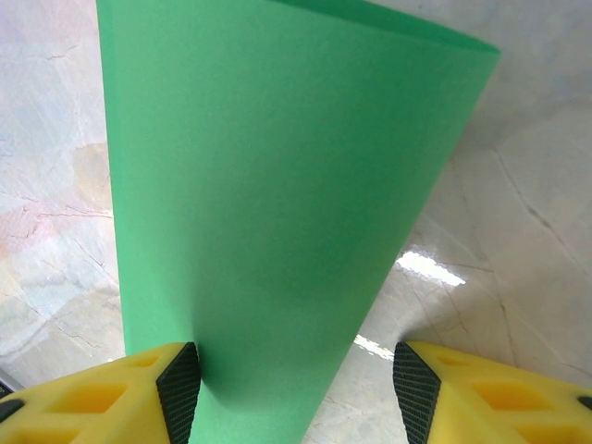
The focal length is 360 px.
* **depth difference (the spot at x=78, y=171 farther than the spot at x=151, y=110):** 0.04 m.
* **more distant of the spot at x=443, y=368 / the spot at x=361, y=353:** The spot at x=361, y=353.
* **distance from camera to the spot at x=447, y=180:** 0.07 m.
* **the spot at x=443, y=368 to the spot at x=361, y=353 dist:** 0.03 m.
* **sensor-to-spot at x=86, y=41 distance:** 0.10 m.
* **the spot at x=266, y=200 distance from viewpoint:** 0.08 m.
